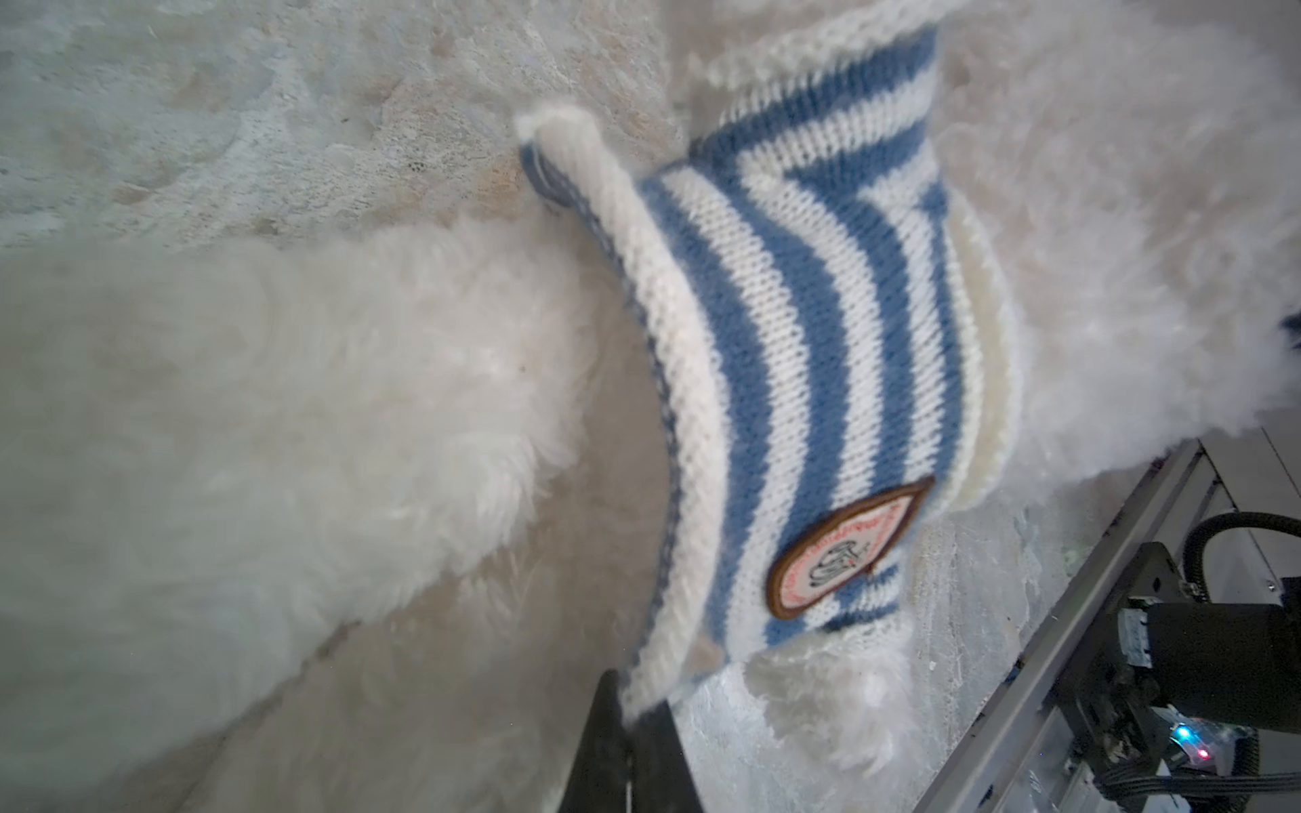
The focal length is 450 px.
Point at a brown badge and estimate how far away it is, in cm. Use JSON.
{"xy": [842, 546], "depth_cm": 9.2}
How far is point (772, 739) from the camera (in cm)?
18.5
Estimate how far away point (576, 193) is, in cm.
7.2
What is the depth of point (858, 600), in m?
0.114
